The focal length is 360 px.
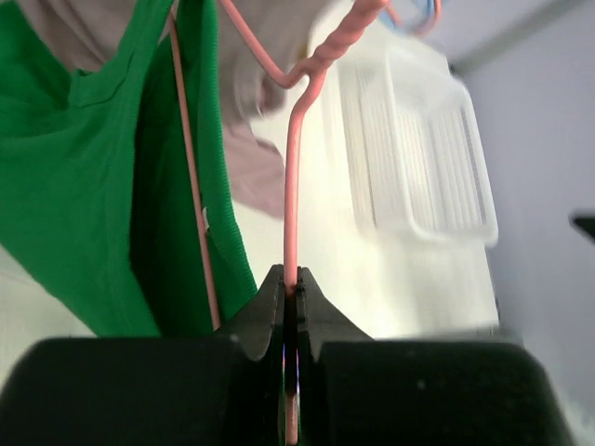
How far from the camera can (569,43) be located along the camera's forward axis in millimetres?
797

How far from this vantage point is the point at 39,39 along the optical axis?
0.344 m

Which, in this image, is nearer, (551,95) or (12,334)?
(12,334)

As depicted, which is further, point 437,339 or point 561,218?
point 561,218

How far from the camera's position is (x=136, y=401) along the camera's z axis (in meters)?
0.031

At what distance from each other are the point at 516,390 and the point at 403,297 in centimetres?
63.3

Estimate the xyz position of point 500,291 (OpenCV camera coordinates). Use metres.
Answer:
(0.495, 0.159, 0.882)

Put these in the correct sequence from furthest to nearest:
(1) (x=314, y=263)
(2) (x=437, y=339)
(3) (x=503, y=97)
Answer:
(3) (x=503, y=97) → (2) (x=437, y=339) → (1) (x=314, y=263)

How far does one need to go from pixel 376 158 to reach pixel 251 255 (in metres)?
0.286

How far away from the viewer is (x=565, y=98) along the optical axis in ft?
2.610

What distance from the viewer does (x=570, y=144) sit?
2.567 ft

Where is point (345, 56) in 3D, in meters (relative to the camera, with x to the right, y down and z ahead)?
(0.091, -0.332, 0.703)

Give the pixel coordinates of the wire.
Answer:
(292, 186)

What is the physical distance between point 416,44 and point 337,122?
40.9 centimetres

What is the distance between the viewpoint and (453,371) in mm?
33

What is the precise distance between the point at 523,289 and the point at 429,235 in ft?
1.454

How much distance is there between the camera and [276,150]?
0.492 metres

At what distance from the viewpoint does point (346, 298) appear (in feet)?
1.835
